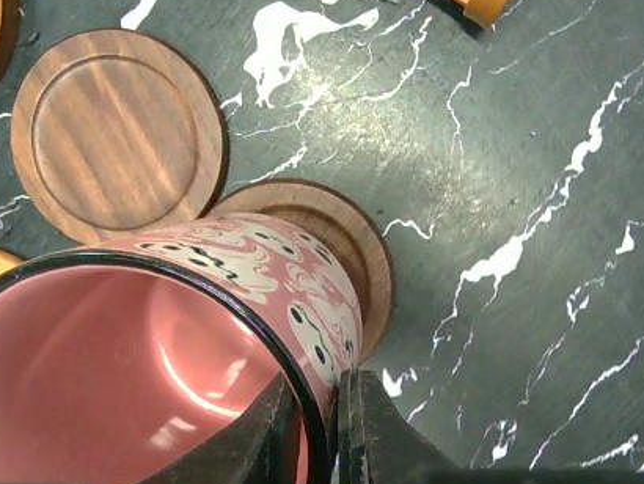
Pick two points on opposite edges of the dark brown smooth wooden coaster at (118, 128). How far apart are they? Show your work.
Actual size ≈ 8.7 cm
Edges: (15, 155), (216, 108)
Size in the image = sqrt((216 - 15)^2 + (155 - 108)^2) = 206 px
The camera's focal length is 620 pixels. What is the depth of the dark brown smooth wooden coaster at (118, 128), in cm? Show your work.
Depth = focal length * actual size / size in the image = 620 * 8.7 / 206 = 26.2 cm
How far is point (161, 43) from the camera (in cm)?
24.2
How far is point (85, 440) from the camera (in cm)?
16.8
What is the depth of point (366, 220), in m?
0.252
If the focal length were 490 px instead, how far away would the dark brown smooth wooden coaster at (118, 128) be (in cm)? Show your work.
Depth = focal length * actual size / size in the image = 490 * 8.7 / 206 = 20.7 cm
